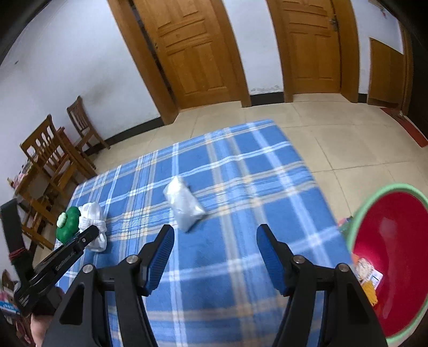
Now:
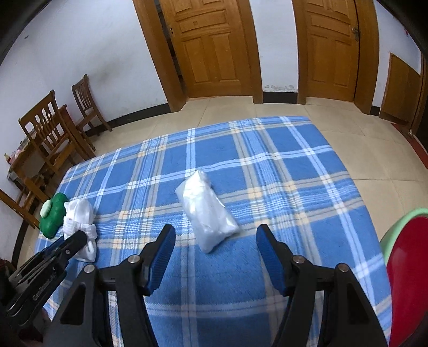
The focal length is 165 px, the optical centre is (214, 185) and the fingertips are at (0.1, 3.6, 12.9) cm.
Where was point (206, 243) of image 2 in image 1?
[183, 224]
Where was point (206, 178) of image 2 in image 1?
[183, 180]
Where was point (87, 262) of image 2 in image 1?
[97, 252]
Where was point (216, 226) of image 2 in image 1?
[188, 212]
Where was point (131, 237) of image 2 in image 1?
[134, 229]
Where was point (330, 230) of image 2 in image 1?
[280, 209]
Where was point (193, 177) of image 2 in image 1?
[173, 180]
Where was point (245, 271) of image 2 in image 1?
[211, 242]
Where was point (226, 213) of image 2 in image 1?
[196, 203]
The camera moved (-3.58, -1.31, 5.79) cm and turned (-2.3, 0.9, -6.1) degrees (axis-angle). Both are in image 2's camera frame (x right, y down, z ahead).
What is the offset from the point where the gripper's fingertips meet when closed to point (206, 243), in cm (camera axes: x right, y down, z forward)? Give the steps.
Match in image 1: (183, 224)
Lens distortion: small
Without the rotation = (183, 224) rotated by (2.3, -0.9, 6.1) degrees = (177, 214)
Shift in x = 177 - 206 = -29 px
Pixels from centre = 177 - 214 = -37 px
Depth = (focal length · move right - pixels from centre · move ahead) / shift = (165 · (-3.58) - (-37) · 5.79) / (-29) = (-590.7 - (-214.23)) / (-29) = -376.47 / (-29) = 13.0 cm
Right of the camera ≈ -0.6 cm
Down from the camera ≈ 4.8 cm
From the fingertips = (right, down, depth) - fingertips = (-0.6, 4.8, 13.0) - (0.1, 3.6, 12.9) = (-0.7, 1.2, 0.1) cm
Is that point where the fingertips would close? maybe
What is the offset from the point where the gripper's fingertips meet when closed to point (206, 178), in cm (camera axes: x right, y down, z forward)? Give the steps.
Match in image 1: (183, 180)
Lens distortion: small
Without the rotation = (183, 180) rotated by (2.3, -0.9, 6.1) degrees = (181, 170)
Shift in x = 181 - 206 = -25 px
Pixels from centre = 181 - 214 = -33 px
Depth = (focal length · move right - pixels from centre · move ahead) / shift = (165 · (-3.58) - (-33) · 5.79) / (-25) = (-590.7 - (-191.07)) / (-25) = -399.63 / (-25) = 16.0 cm
Right of the camera = (x - centre x) · depth / focal length = (206 - 214) · 16.0 / 165 = -0.8 cm
Down from the camera = (y - centre y) · depth / focal length = (178 - 185) · 16.0 / 165 = -0.7 cm
From the fingertips = (right, down, depth) - fingertips = (-0.8, -0.7, 16.0) - (0.1, 3.6, 12.9) = (-0.9, -4.3, 3.1) cm
Is that point where the fingertips would close? no
